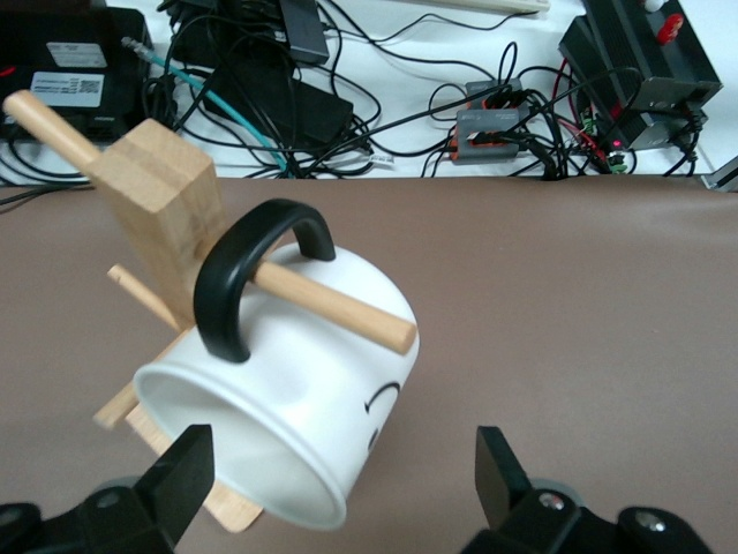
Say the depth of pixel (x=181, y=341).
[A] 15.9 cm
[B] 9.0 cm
A
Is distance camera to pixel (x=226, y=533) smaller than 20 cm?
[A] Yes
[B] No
B
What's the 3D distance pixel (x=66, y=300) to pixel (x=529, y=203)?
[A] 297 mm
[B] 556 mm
B
